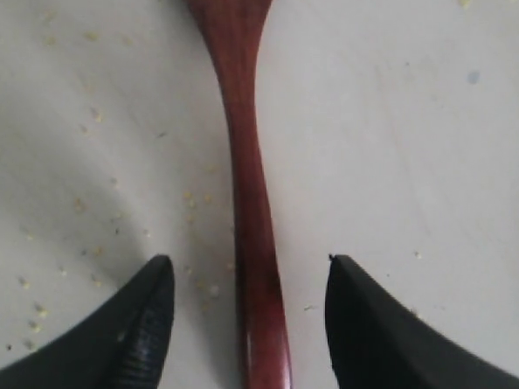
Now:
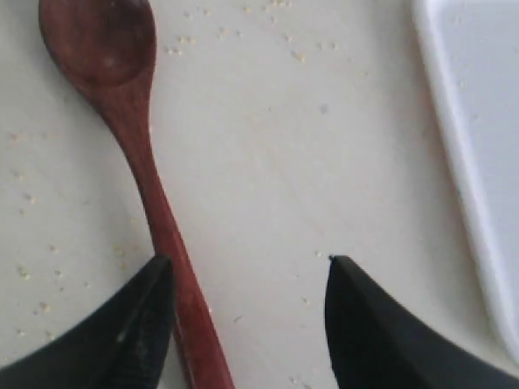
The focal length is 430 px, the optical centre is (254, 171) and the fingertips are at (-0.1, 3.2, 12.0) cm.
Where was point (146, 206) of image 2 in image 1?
[234, 159]
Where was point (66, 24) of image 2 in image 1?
out of view
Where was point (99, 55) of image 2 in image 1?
out of view
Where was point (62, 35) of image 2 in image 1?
out of view
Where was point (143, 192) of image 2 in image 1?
[235, 141]
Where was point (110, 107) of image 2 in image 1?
[215, 21]
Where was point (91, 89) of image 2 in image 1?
out of view
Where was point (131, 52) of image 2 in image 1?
out of view
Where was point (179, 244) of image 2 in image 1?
[265, 212]
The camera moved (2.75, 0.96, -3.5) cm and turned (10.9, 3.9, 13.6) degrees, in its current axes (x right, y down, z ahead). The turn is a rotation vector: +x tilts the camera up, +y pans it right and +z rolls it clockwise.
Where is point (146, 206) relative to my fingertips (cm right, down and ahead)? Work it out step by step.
Match in image 1: (234, 159)
Lens distortion: small
With the camera's turn undone = (234, 159) rotated by (-10.9, -3.9, -13.6) degrees = (212, 250)
Disparity in x = 212 - 146 = 66 px
Pixels from centre = 212 - 254 = -42 px
Depth = (focal length · move right - pixels from centre · move ahead) / disparity = (430 · 2.75 - (-42) · (-3.5)) / 66 = (1182.5 - 147) / 66 = 1035.5 / 66 = 15.7 cm
Right of the camera = (x - centre x) · depth / focal length = (146 - 254) · 15.7 / 430 = -3.9 cm
Down from the camera = (y - centre y) · depth / focal length = (206 - 171) · 15.7 / 430 = 1.3 cm
Offset = (right, down, depth) - fingertips = (-3.9, 1.3, 15.7) - (-0.1, 3.2, 12.0) = (-3.8, -1.9, 3.7) cm
Would closing now pinch that exact spot? no
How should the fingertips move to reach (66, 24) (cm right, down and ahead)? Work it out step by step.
Match in image 1: out of view, so can't triangulate
Depth ≈ 16.0 cm
Right of the camera = (x - centre x) · depth / focal length = (66 - 254) · 16.0 / 430 = -7.0 cm
Down from the camera = (y - centre y) · depth / focal length = (24 - 171) · 16.0 / 430 = -5.5 cm
Offset = (right, down, depth) - fingertips = (-7.0, -5.5, 16.0) - (-0.1, 3.2, 12.0) = (-6.9, -8.7, 4.0) cm
Would closing now pinch that exact spot? no
